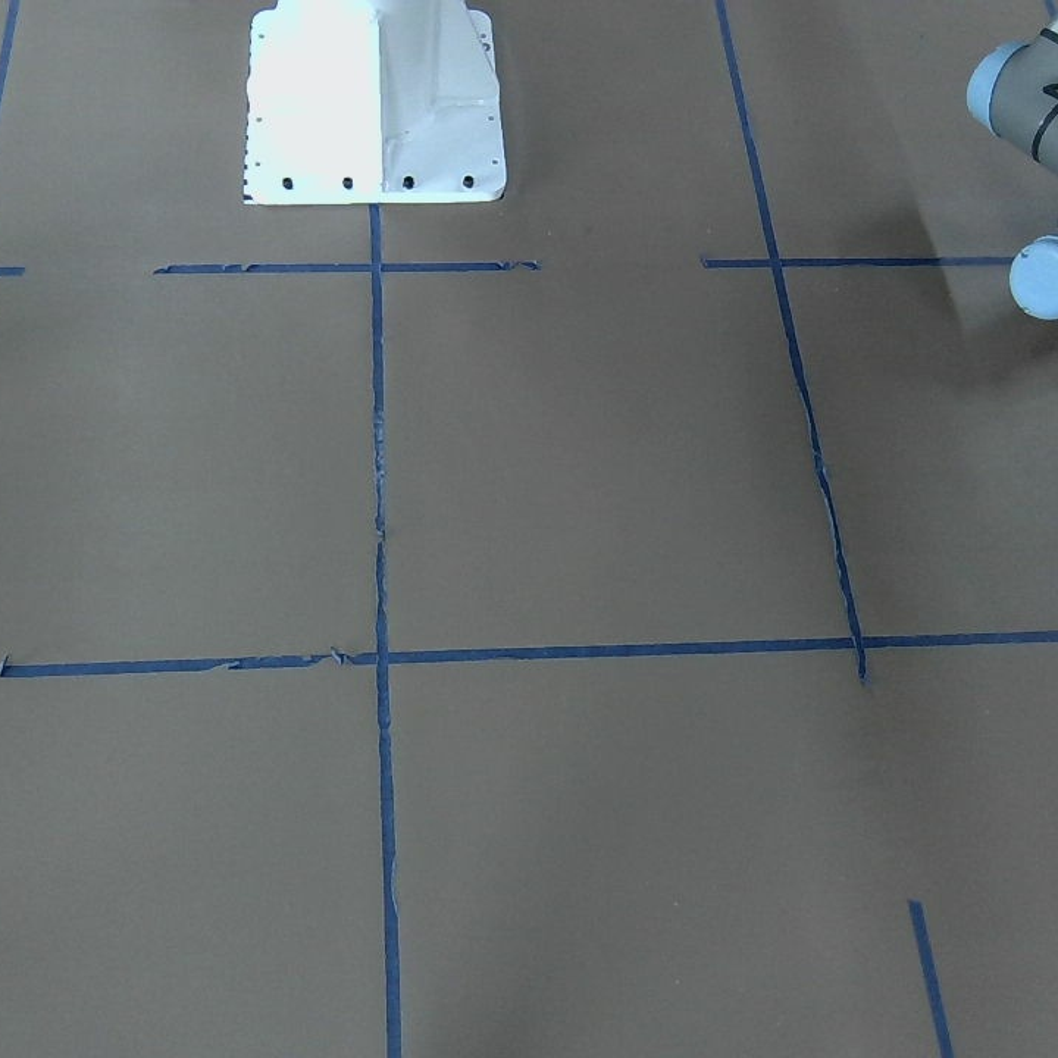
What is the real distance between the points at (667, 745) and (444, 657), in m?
0.193
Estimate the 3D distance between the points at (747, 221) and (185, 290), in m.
0.569
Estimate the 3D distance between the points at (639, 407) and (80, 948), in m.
0.644
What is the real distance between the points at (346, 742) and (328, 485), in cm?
23.1
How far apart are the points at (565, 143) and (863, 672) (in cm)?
61.8
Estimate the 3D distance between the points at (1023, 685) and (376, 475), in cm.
57.4
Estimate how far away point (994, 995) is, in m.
0.750
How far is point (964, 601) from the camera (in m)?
0.881
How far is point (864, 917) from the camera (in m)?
0.761
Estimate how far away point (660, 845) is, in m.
0.783
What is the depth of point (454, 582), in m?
0.864
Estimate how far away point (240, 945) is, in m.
0.744
